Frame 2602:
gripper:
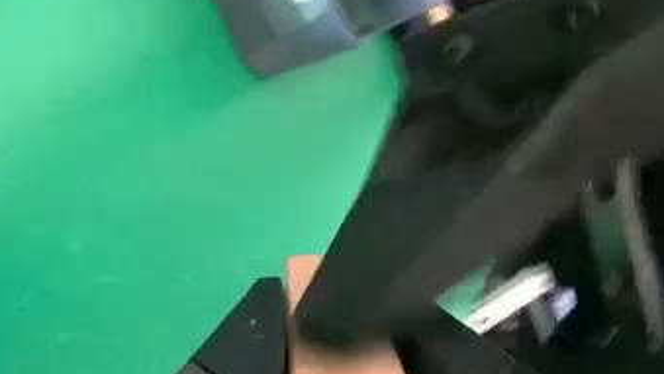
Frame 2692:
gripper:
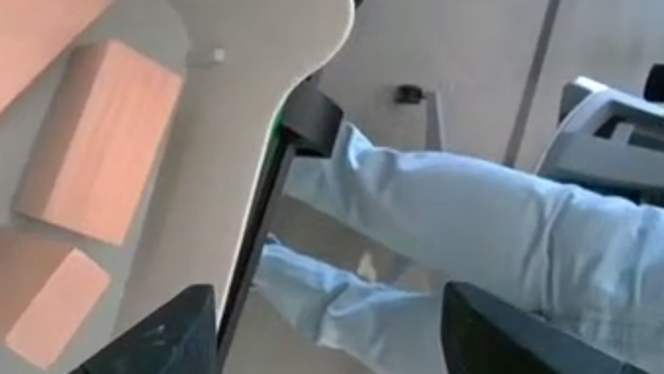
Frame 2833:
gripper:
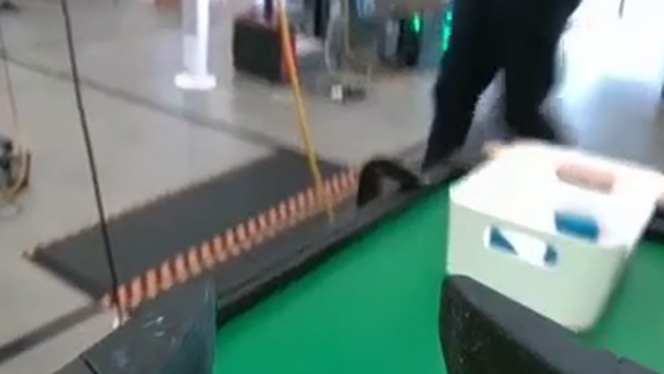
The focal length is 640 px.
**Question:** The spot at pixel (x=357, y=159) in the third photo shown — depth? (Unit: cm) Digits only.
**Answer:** 309

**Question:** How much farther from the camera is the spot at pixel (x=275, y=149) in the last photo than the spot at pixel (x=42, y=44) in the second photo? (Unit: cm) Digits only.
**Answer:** 291

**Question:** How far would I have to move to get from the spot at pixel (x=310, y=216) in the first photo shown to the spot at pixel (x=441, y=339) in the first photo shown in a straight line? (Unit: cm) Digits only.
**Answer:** 35

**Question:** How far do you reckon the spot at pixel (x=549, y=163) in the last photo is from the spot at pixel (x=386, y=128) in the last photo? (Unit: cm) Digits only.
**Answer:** 288

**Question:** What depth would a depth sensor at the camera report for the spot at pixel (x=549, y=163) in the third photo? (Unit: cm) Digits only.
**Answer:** 67

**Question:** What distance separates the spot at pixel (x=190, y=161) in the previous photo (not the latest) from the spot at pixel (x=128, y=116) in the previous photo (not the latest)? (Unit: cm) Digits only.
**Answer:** 4

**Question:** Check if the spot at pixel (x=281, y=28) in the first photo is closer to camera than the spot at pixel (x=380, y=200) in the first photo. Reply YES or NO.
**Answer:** NO

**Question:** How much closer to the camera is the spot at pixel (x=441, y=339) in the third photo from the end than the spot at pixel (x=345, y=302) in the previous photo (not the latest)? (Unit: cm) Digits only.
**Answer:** 95

